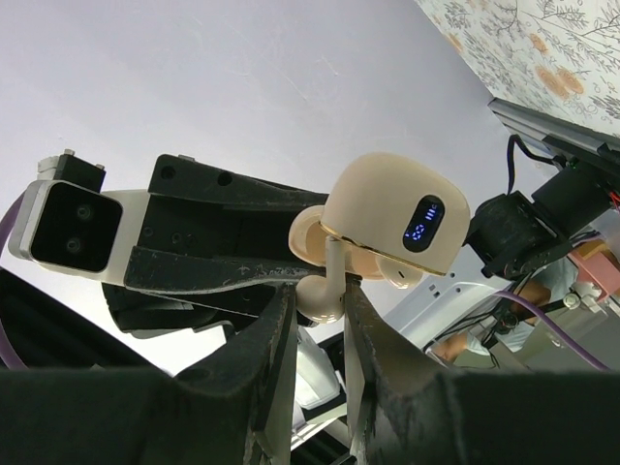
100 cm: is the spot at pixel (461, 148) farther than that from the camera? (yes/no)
No
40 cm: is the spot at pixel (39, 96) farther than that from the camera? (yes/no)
Yes
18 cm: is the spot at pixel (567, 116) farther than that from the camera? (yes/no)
Yes
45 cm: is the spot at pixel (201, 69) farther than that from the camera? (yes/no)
Yes
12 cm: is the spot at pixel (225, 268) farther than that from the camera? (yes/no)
Yes
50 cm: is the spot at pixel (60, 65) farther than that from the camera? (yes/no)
Yes
